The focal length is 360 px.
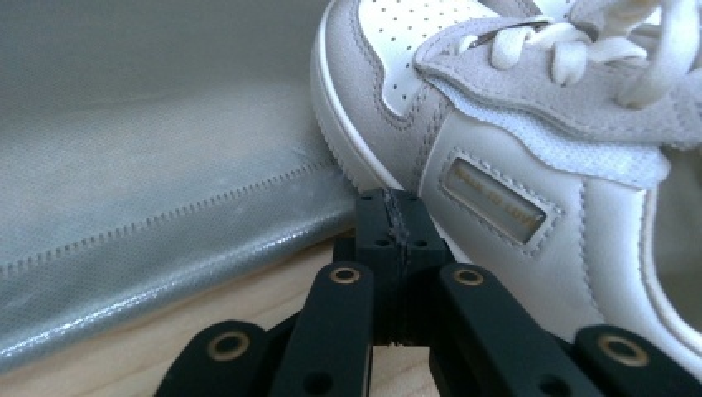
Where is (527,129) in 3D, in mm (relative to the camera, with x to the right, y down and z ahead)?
(39, -15, 79)

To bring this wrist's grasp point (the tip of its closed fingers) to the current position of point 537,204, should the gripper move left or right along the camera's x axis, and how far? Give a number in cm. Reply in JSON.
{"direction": "right", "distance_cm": 3.1}

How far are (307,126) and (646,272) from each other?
117 millimetres

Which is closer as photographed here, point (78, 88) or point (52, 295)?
point (52, 295)

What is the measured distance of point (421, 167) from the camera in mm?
95

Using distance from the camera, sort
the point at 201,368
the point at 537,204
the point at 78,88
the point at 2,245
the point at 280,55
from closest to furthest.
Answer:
the point at 201,368 → the point at 537,204 → the point at 2,245 → the point at 78,88 → the point at 280,55

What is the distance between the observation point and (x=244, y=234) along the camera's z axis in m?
0.11

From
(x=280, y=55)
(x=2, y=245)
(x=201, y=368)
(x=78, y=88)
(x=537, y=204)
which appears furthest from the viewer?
(x=280, y=55)

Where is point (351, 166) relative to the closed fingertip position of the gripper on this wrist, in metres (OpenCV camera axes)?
(-0.009, -0.018, 0.002)

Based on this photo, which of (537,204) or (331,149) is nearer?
(537,204)

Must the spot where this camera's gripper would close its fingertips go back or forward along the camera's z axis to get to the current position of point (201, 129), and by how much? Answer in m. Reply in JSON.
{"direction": "forward", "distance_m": 0.022}

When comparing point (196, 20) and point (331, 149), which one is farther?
point (196, 20)

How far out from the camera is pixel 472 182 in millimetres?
86

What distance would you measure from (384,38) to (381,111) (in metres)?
0.02

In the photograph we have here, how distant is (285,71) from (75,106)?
0.08 metres

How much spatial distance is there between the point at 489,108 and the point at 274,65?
10.8cm

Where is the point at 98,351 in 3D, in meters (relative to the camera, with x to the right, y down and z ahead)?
(-0.068, 0.041, 0.096)

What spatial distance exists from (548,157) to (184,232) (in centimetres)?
10.4

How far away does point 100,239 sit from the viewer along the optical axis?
0.11m

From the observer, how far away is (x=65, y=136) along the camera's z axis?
123 mm

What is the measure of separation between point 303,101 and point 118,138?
71 mm

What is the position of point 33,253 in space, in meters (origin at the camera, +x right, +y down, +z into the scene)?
(-0.092, 0.016, 0.103)

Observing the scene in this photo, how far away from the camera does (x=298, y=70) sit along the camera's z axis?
16.1 centimetres

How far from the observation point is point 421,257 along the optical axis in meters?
0.08

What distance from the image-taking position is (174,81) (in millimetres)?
144

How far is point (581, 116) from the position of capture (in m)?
0.09

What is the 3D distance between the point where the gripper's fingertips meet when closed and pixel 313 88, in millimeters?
51
